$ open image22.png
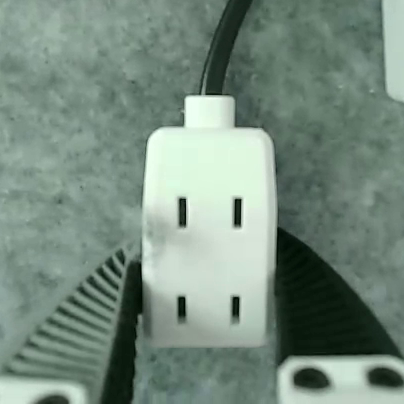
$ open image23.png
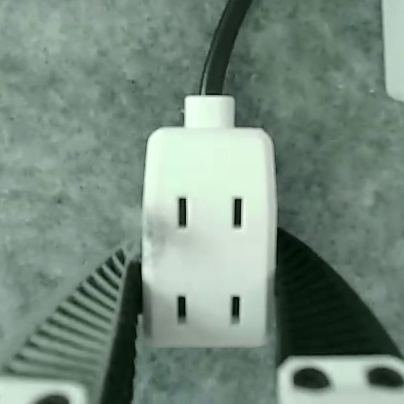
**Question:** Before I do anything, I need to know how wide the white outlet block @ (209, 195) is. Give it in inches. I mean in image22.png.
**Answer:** 1.1

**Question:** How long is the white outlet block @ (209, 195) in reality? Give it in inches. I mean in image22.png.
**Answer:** 2.2

